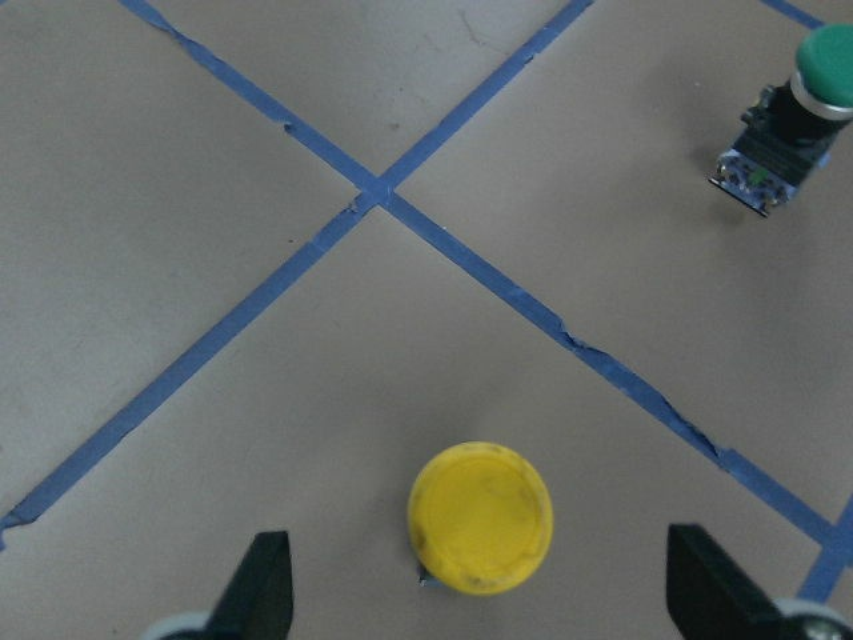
(1) I need the approach-axis distance from the fingertips to the yellow button.
Solution: The yellow button: 29mm.
(2) How much do the fingers need to go left or right to get in line with the yellow button?
Solution: 4mm right.
